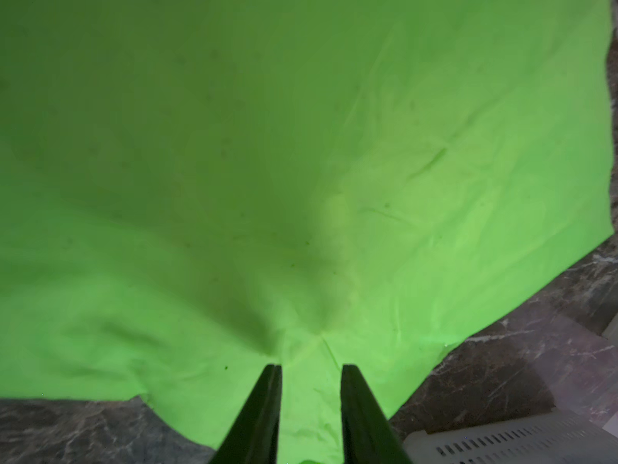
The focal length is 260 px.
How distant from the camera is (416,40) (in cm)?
8.7

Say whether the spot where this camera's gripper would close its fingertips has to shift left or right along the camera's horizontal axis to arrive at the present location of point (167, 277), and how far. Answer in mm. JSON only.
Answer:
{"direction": "left", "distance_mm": 54}

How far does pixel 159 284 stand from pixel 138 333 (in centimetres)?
2.2

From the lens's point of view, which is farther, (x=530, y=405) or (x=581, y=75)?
(x=530, y=405)

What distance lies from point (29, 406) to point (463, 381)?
27.1cm

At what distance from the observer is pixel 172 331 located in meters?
0.106

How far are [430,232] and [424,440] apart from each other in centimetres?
20.6

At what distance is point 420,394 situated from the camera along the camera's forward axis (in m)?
0.202

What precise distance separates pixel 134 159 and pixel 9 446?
13.1cm

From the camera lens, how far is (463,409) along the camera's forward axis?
0.781ft

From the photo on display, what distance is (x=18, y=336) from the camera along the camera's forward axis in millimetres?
88

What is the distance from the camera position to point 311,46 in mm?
82

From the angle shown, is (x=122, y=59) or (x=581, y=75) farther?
(x=581, y=75)

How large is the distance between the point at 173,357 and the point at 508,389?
30.6cm

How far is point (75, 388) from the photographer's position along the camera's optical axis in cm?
10.5

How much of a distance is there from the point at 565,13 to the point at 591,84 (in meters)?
0.037

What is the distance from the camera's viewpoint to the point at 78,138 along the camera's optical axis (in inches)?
3.02

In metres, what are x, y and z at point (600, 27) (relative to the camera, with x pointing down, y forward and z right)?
(-0.078, 0.104, 0.120)

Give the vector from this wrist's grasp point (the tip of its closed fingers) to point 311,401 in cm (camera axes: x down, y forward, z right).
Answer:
(3.5, 4.4, 0.0)

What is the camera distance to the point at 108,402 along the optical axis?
0.117 meters

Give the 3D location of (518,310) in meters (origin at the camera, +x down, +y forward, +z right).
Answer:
(0.056, 0.198, 0.162)

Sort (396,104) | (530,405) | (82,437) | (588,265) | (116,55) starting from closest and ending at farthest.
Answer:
(116,55) < (396,104) < (82,437) < (588,265) < (530,405)

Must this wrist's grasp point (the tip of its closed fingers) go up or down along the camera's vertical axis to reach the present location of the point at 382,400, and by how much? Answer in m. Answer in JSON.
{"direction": "down", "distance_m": 0.043}

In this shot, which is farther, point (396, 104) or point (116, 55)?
point (396, 104)

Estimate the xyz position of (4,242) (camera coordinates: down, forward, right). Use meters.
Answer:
(0.003, 0.079, -0.092)

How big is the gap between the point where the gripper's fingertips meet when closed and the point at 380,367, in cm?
6.4

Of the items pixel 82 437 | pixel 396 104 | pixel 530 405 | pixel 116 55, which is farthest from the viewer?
pixel 530 405
